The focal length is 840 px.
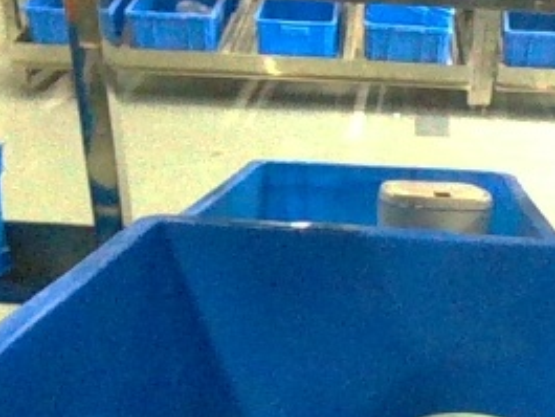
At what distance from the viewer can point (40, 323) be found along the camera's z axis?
453mm

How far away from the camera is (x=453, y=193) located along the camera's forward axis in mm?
951

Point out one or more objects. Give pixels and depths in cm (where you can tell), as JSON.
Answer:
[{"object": "large blue crate", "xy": [237, 302]}, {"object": "white cylindrical container", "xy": [434, 206], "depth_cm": 92.7}]

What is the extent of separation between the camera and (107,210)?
42.55 inches

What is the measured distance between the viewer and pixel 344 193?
3.458ft

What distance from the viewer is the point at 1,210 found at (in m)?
1.134

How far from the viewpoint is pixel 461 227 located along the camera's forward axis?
3.054 feet

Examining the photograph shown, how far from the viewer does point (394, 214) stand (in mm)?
960

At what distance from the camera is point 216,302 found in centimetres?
66.7
